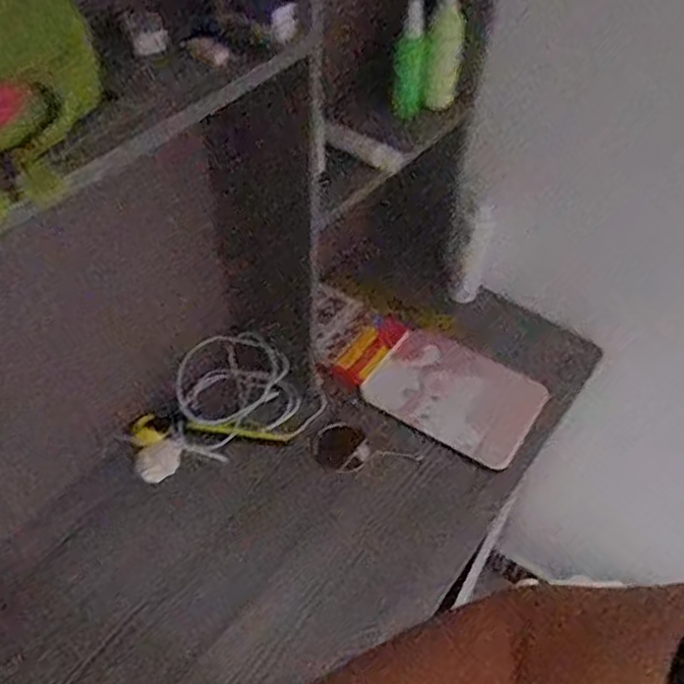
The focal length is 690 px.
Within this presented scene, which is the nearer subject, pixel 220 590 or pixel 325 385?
pixel 220 590

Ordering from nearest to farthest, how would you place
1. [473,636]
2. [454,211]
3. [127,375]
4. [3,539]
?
[473,636]
[3,539]
[127,375]
[454,211]

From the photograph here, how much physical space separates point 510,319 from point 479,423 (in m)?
0.189

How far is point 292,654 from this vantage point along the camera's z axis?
0.685 m

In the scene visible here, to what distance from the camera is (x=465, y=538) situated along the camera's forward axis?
2.426ft

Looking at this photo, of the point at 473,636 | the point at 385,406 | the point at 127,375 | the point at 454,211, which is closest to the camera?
the point at 473,636

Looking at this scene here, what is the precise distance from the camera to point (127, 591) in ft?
2.285

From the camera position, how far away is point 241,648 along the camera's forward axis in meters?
0.687

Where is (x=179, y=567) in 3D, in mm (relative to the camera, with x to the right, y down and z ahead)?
(-170, 237, 719)

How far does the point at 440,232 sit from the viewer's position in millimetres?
946

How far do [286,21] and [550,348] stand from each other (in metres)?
0.579

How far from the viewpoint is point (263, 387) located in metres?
0.833

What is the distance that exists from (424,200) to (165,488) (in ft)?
1.646

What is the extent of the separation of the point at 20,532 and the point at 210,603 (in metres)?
0.202

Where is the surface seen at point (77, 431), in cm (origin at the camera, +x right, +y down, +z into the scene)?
(-28.0, 9.5, 73.3)

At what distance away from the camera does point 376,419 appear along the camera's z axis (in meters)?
0.829

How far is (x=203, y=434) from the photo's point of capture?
0.802 metres

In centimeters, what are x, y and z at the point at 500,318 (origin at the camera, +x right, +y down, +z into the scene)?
(22.0, -3.3, 95.1)

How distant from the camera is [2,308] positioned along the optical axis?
69.0 cm

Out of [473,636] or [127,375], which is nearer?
[473,636]

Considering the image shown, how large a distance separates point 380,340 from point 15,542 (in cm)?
47.0

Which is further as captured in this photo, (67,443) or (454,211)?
(454,211)

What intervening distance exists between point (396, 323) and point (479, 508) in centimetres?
28.2
